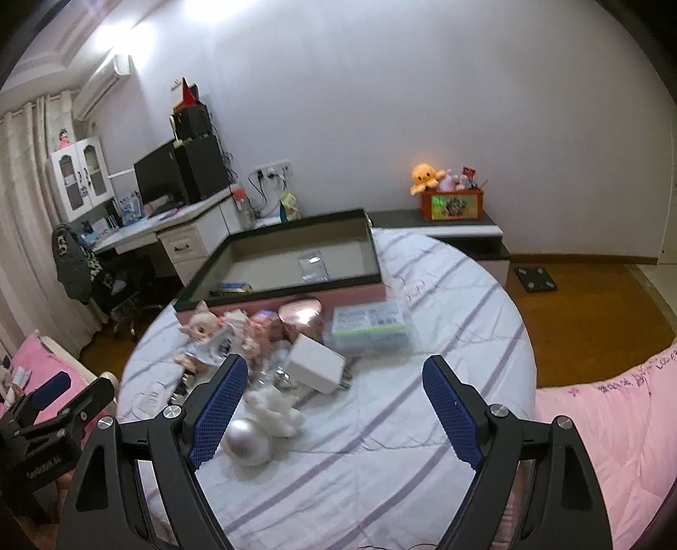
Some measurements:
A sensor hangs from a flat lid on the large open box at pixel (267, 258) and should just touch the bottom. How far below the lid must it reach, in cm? 5.1 centimetres
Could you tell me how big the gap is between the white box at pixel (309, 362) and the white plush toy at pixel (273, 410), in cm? 2.5 centimetres
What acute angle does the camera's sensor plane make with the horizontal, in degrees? 59°
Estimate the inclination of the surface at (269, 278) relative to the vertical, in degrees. 90°
